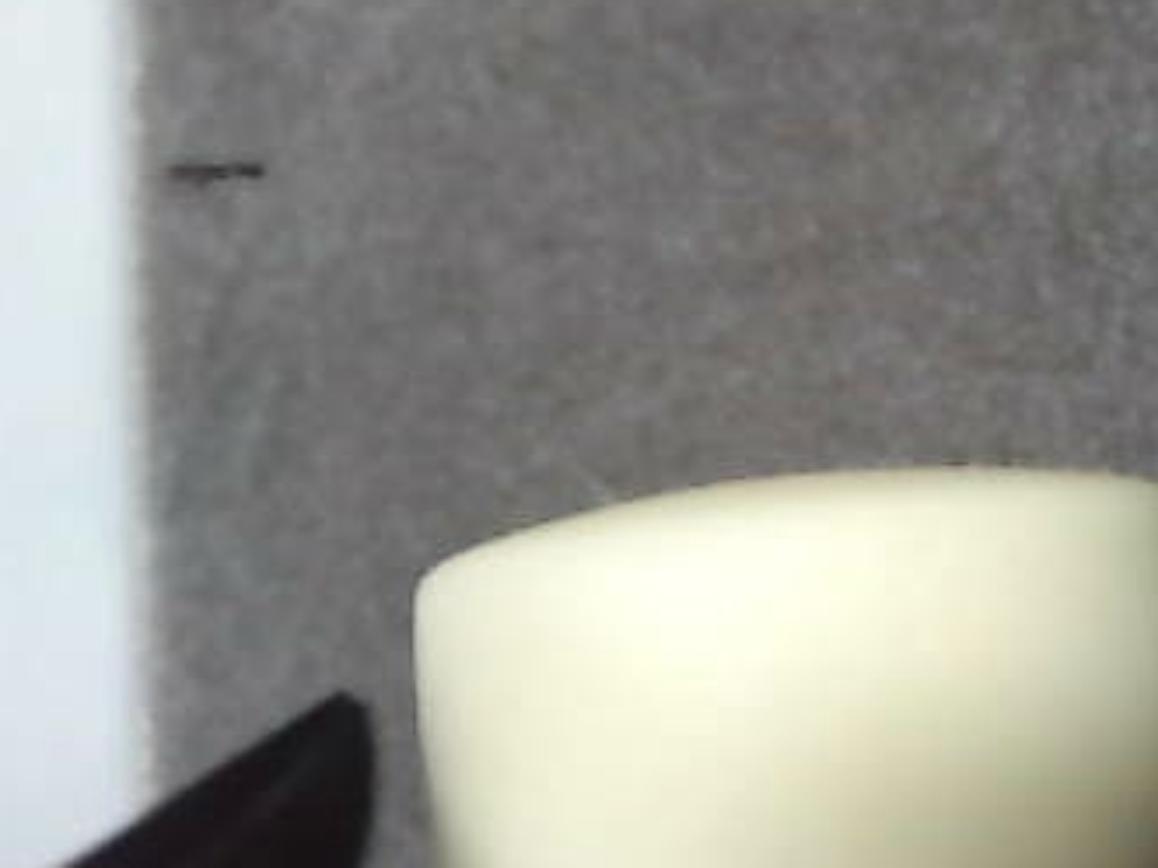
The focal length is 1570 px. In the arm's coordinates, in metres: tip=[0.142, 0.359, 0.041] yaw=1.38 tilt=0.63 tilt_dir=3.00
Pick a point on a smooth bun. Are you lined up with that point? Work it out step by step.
Smooth bun: pixel (816, 740)
Spot straight below the gripper: (814, 744)
Gap right in the picture ≈ 0.000 m
Gap up in the picture ≈ 0.000 m
Picture right, in the arm's axes = (cos(yaw), sin(yaw)) = (cos(1.38), sin(1.38)) = (0.190, 0.982)
Picture up, in the arm's axes = (-sin(yaw), cos(yaw)) = (-0.982, 0.190)
Move = gap right × picture right + gap up × picture up = 0.000 × (0.190, 0.982) + 0.000 × (-0.982, 0.190) = (0.000, 0.000) m
Goal = tip + move = (0.142, 0.359) + (0.000, 0.000) = (0.142, 0.359) m
Length of the move = √(0.000² + 0.000²) = 0.000 m
Lined up (within 0.02 m)? 0.000 < 0.02, so yes
